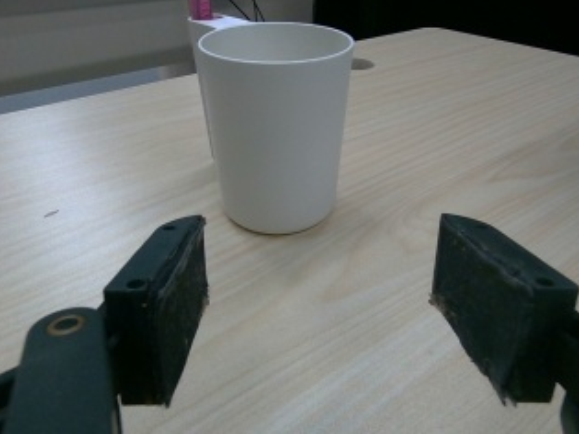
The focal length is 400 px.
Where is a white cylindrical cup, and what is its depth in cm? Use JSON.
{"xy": [276, 122], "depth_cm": 18.1}
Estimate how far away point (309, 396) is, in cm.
14.9
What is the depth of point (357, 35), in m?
1.447
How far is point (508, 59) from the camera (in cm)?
49.2
